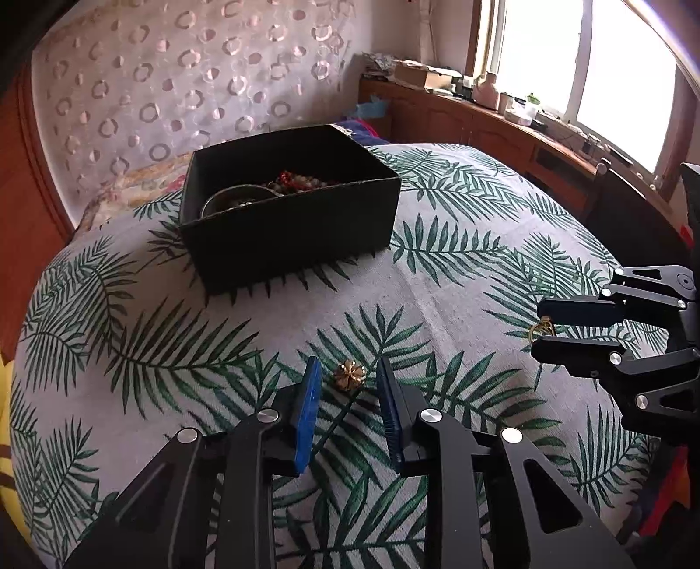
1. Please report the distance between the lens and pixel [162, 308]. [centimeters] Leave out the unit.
14.7
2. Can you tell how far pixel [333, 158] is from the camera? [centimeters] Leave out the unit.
22.0
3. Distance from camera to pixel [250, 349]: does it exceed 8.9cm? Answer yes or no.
Yes.
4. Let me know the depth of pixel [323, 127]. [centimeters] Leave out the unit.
20.9
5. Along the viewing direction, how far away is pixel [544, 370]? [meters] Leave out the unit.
0.132
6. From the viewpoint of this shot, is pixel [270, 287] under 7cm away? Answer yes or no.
No.
